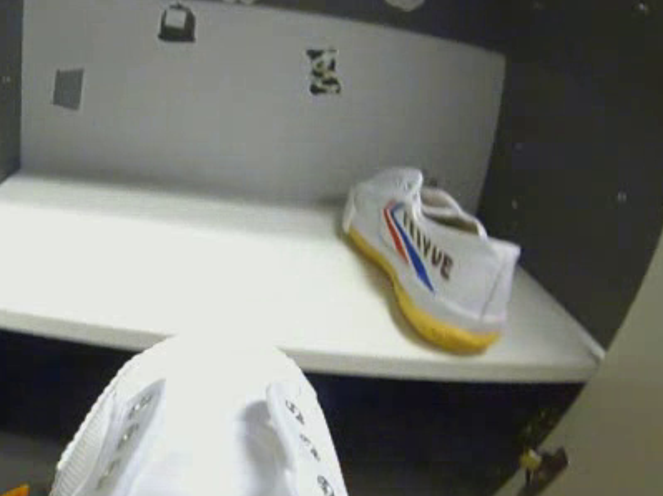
Question: Using depth, how far is the point at (72, 291) from the point at (452, 57)?
Answer: Roughly 45.4 cm.

Question: So how far is the point at (2, 50) from the point at (311, 365)?
Answer: Roughly 37.4 cm.

Question: Which object lies further away from the lens, the point at (200, 25) or the point at (452, 57)?
Answer: The point at (452, 57).

Question: What depth would a depth sensor at the camera report for the point at (72, 291)?
Answer: Roughly 28.6 cm.

Question: How far does the point at (150, 198) lie from the point of view of this shot?
Answer: Roughly 47.0 cm.

